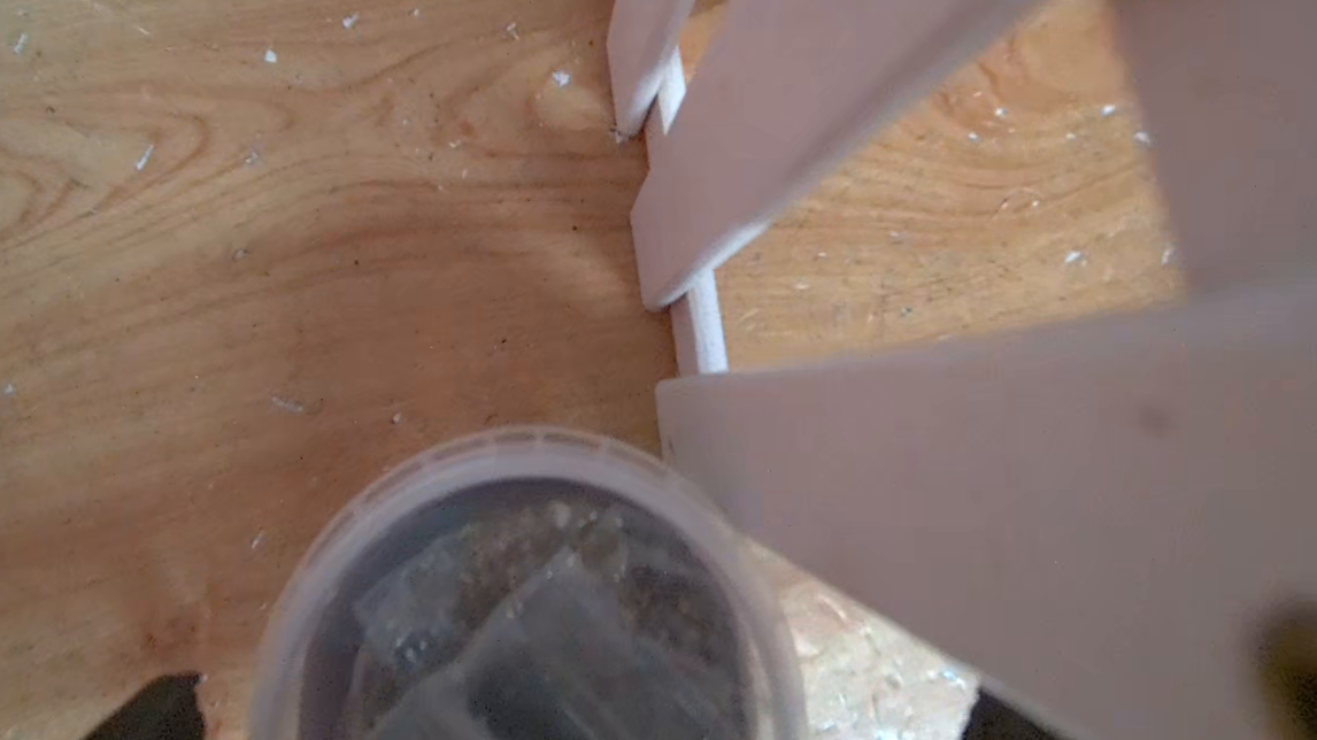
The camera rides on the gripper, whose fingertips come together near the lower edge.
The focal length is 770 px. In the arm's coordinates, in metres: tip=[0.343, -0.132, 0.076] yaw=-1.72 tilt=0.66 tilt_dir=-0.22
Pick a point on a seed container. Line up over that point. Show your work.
Seed container: pixel (529, 717)
Going straight down, the gripper lands at: (574, 704)
Gap right in the image ≈ -0.006 m
Gap up in the image ≈ -0.002 m
Image right, in the arm's axes = (cos(yaw), sin(yaw)) = (cos(-1.72), sin(-1.72)) = (-0.149, -0.989)
Image up, in the arm's axes = (-sin(yaw), cos(yaw)) = (0.989, -0.149)
Move = gap right × image right + gap up × image up = -0.006 × (-0.149, -0.989) + (-0.002) × (0.989, -0.149) = (-0.001, 0.006) m
Goal = tip + move = (0.343, -0.132) + (-0.001, 0.006) = (0.342, -0.126) m
Length of the move = √((-0.001)² + 0.006²) = 0.006 m
Already lined up (within 0.02 m)? 0.006 < 0.02, so yes
